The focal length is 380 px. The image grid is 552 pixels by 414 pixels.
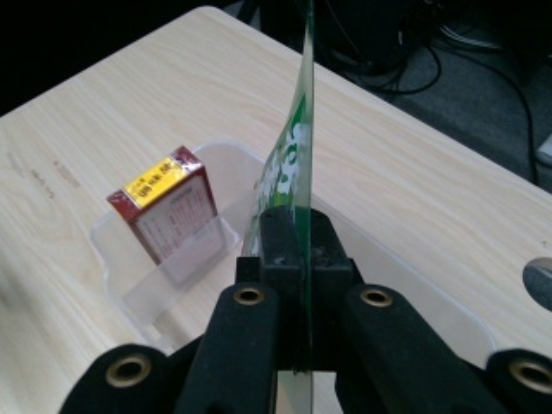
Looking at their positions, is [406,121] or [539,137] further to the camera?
[539,137]

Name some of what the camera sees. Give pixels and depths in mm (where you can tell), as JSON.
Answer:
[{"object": "red box", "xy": [173, 214], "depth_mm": 241}, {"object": "clear tray", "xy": [121, 250]}]

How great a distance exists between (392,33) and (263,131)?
46.54 inches

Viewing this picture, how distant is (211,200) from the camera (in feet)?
0.870

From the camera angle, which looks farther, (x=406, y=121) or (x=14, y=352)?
(x=406, y=121)

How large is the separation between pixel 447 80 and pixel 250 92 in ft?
4.109

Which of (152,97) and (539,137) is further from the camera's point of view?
(539,137)

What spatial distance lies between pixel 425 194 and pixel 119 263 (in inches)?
11.08

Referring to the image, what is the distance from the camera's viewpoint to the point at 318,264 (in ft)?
0.259

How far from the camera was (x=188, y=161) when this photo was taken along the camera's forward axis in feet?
0.766

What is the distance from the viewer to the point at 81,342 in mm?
296

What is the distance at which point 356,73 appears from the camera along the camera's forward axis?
148.2cm

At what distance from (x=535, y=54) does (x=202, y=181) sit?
1392mm

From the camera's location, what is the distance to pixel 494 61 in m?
1.495

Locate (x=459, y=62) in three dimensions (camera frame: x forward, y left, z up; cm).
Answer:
(149.6, -71.2, 56.1)

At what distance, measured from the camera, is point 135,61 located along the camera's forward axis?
19.21 inches

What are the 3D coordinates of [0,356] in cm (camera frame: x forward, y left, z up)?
(29.0, 22.4, -12.2)

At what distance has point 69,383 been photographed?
0.917 feet
